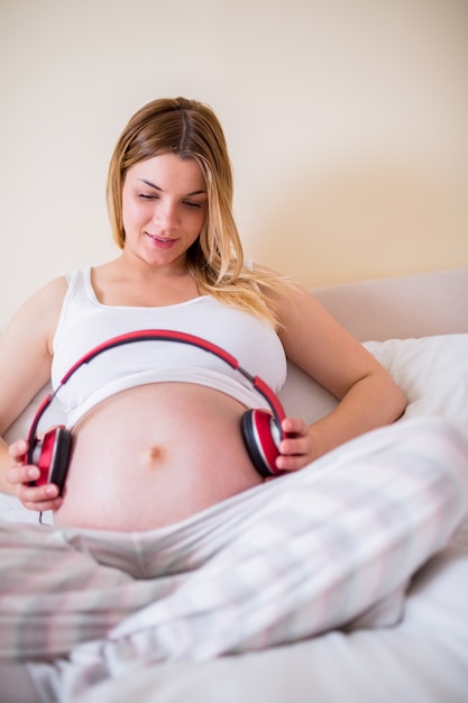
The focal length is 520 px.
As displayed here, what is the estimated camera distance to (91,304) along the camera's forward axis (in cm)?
99

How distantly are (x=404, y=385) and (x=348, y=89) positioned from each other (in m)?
0.83

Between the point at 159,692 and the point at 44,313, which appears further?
the point at 44,313

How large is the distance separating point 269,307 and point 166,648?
2.26 ft

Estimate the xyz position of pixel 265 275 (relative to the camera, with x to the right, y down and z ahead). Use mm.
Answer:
(66, -160, 1095)

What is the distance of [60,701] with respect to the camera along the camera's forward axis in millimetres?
467

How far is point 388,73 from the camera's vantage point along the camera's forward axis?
1382 mm

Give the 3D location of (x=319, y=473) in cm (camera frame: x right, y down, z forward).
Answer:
(10, 15, 64)

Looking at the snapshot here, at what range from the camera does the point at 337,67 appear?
1373 millimetres

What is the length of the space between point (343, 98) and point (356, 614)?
1291 millimetres

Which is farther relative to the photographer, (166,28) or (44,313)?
(166,28)

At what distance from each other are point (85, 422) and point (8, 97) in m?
0.97

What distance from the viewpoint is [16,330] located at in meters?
1.01

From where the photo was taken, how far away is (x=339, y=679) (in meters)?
0.44

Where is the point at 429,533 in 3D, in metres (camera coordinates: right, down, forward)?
(0.19, 0.18, 0.52)

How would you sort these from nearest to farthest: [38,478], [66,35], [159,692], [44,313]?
[159,692]
[38,478]
[44,313]
[66,35]

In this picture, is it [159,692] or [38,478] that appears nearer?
[159,692]

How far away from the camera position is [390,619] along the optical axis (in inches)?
21.0

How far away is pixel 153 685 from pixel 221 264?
79 cm

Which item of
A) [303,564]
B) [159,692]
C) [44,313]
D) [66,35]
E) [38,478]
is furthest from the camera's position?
[66,35]

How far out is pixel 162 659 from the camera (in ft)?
1.61

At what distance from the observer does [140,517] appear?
704 millimetres

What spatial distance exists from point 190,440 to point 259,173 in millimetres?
899
